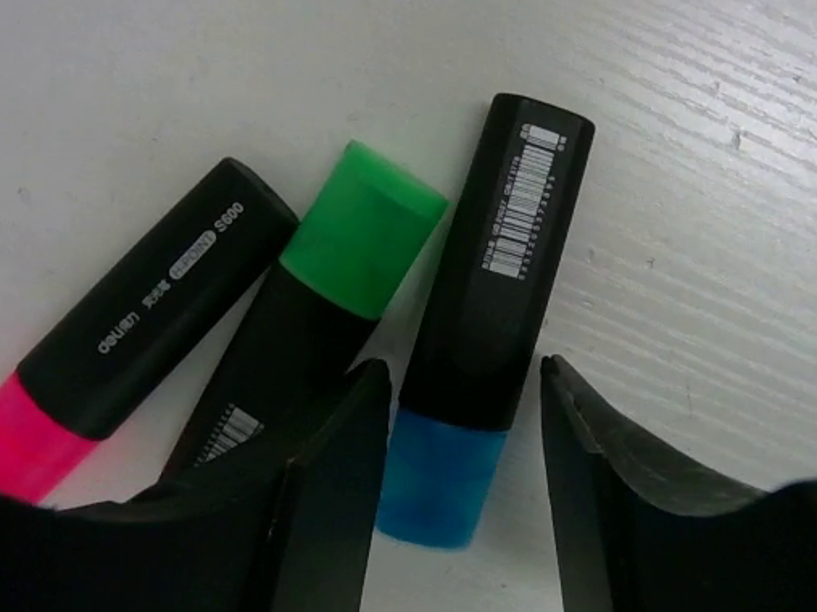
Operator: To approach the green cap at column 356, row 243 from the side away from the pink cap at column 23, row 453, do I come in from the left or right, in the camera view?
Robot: right
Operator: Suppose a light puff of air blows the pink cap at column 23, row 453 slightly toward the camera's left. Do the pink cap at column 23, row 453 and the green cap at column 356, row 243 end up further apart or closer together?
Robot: further apart
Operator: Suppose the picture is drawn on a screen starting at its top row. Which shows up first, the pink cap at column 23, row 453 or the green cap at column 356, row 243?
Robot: the green cap
